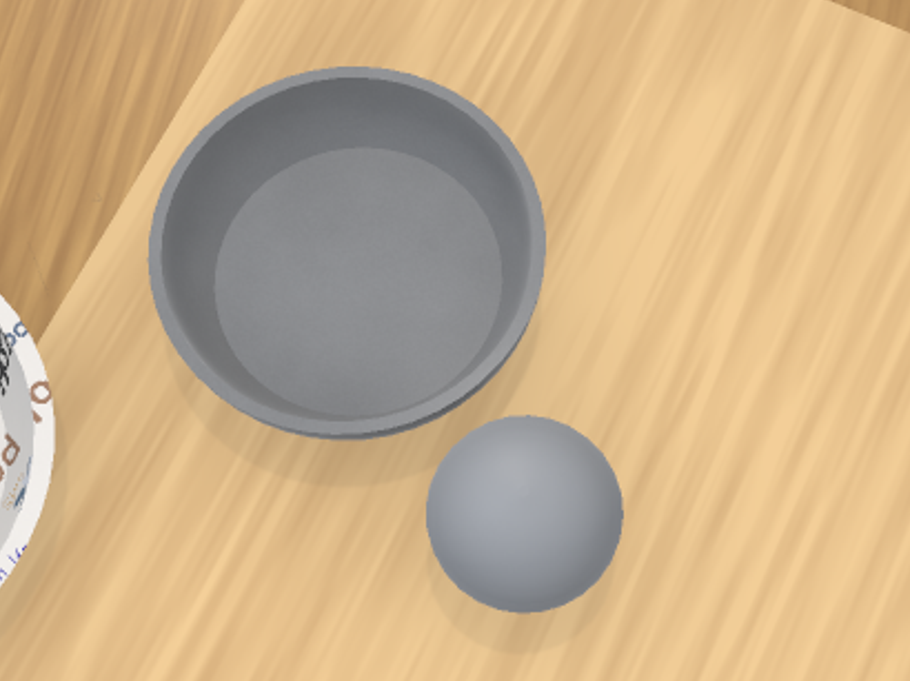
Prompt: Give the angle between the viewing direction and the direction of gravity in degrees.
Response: 20 degrees

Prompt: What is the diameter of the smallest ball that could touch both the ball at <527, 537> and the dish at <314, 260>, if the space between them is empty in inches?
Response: 0.3 inches

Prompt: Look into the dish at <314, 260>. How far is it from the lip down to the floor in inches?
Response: 0.8 inches

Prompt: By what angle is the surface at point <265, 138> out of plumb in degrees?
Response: 22 degrees

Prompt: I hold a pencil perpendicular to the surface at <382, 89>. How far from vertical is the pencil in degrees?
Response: 82 degrees

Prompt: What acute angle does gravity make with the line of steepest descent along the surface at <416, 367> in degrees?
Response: 90 degrees

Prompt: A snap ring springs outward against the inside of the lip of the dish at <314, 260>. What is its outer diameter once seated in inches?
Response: 3.1 inches

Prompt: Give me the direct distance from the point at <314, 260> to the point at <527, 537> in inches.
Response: 3.6 inches

